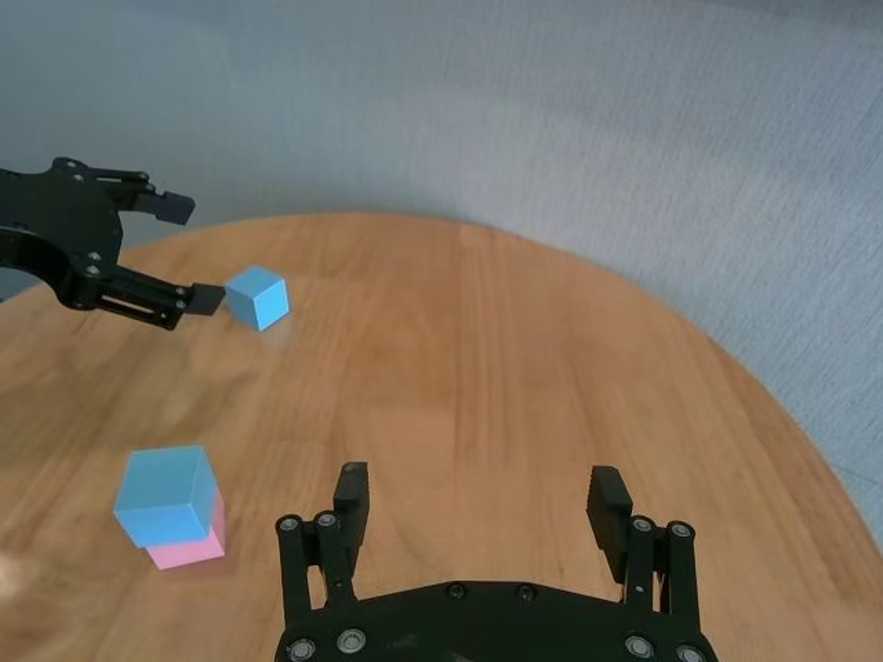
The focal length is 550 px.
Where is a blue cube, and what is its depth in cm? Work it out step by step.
Location: (255, 293)
Endpoints: (232, 314), (283, 280)
Size in the image = √((283 − 232)² + (314 − 280)²) = 61 px
Real size ≈ 4.5 cm
Distance from the camera = focal length × real size ÷ size in the image = 550 × 4.5 ÷ 61 = 40.6 cm
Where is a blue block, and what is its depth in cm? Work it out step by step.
Location: (163, 506)
Endpoints: (116, 501), (216, 490)
Size in the image = √((216 − 116)² + (501 − 490)²) = 101 px
Real size ≈ 4.1 cm
Distance from the camera = focal length × real size ÷ size in the image = 550 × 4.1 ÷ 101 = 22.3 cm
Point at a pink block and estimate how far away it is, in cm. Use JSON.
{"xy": [167, 557], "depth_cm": 25.2}
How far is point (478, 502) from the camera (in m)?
0.298
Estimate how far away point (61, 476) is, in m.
0.293
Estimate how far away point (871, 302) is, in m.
0.394
